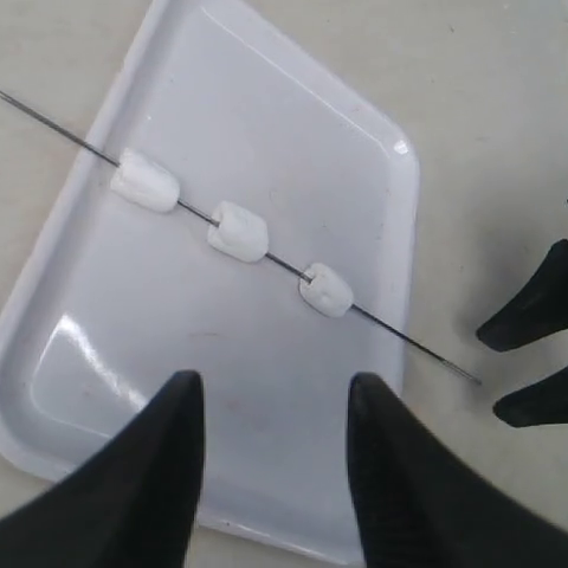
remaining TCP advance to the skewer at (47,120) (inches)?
5.7in

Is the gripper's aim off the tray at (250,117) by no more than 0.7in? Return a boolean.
False

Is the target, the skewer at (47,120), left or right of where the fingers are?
Left

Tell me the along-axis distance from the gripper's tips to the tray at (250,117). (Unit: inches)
8.7in

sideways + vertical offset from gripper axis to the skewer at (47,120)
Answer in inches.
3.7in to the left; 1.6in up

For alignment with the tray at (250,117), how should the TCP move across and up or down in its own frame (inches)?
0.5in to the left; 1.3in up

